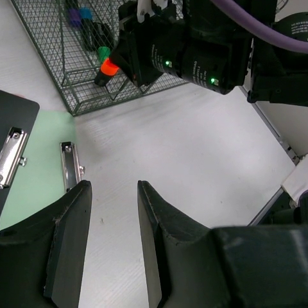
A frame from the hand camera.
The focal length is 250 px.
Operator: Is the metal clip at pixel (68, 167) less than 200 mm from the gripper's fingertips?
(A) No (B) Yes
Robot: A
